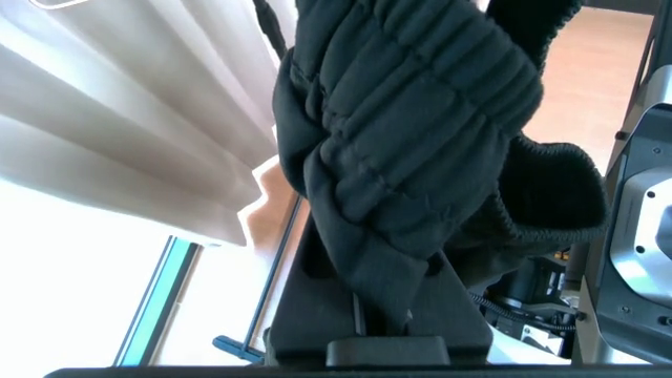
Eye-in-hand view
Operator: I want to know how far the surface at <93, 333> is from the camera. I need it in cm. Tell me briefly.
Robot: 105.9 cm or so.
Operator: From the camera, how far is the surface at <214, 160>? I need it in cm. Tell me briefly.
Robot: About 98.7 cm from the camera.
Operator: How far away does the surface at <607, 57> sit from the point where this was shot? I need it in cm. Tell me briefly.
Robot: Estimated at 125.6 cm.
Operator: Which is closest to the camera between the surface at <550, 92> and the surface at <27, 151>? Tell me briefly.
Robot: Closer: the surface at <27, 151>
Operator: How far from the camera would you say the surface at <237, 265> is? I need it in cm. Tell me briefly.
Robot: 127.6 cm.
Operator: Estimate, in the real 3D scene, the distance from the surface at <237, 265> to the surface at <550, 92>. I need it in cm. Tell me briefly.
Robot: Straight line: 133.1 cm.
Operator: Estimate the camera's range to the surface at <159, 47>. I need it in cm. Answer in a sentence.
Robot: It's about 68.7 cm away.
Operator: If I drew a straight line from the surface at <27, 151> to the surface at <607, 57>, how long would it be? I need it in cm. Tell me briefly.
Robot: Around 172.3 cm.
